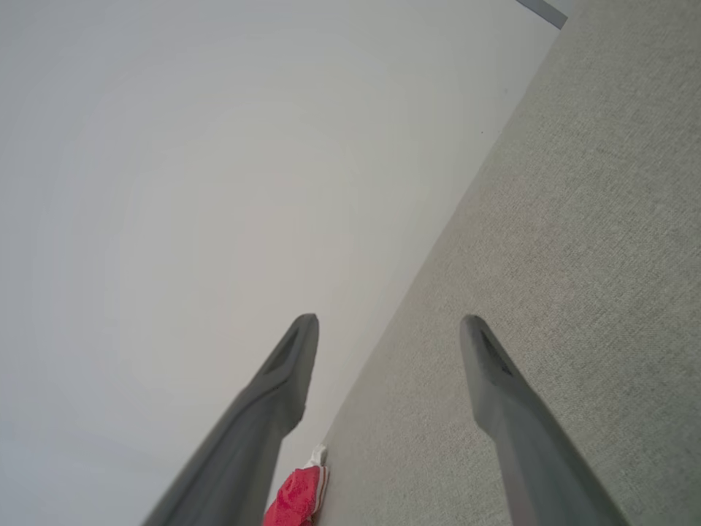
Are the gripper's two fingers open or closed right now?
Open
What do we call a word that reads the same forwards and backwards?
It is called a palindrome.
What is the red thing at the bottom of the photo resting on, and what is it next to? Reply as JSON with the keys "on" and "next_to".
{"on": "grey carpet-like surface", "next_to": "pale wall"}
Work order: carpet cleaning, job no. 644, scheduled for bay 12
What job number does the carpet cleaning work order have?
Job no. 644
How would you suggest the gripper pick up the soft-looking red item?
Pinch a fold gently and lift
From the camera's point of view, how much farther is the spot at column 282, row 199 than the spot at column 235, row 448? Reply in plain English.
The spot at column 282, row 199 is farther by 54.4 cm.
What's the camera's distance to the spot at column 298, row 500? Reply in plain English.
Roughly 45.8 cm from the viewpoint.
